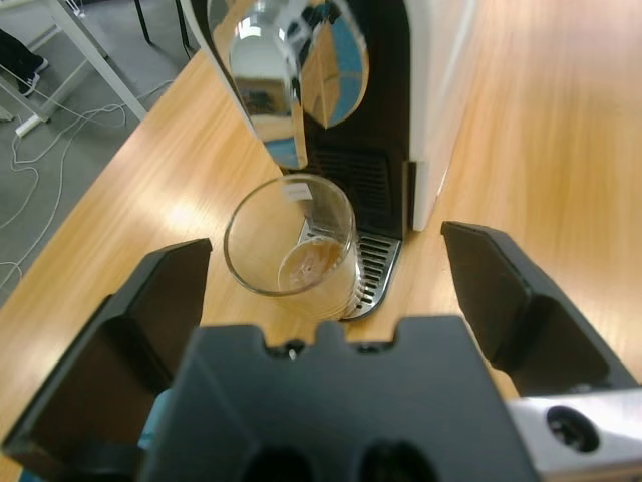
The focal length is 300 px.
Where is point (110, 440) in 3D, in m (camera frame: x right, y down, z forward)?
(-0.047, 0.039, 0.064)

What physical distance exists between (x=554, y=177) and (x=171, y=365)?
0.304 metres

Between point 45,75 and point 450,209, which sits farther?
point 45,75

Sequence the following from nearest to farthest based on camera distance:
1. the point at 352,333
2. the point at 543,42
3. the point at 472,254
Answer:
the point at 472,254 < the point at 352,333 < the point at 543,42

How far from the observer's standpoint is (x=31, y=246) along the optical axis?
1540 mm

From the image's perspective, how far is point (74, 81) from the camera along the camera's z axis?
2200 mm

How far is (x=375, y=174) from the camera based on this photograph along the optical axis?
0.560 feet

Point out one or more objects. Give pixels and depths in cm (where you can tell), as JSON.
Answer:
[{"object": "glass tumbler", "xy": [292, 242]}, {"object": "coffee", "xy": [308, 262]}, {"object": "drip tray", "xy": [372, 268], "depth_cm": 22.4}]

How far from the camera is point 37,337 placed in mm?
295

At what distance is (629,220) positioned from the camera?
221 millimetres

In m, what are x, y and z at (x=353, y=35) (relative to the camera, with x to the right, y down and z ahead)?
(0.009, -0.075, 0.099)

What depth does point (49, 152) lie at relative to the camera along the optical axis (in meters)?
1.896

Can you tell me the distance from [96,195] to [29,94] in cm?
295.2

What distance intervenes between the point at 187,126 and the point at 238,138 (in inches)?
3.52

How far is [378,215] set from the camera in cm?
21.0

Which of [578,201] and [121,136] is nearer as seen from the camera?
[578,201]

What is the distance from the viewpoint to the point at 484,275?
0.295 ft

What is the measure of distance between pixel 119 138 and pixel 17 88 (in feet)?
4.382
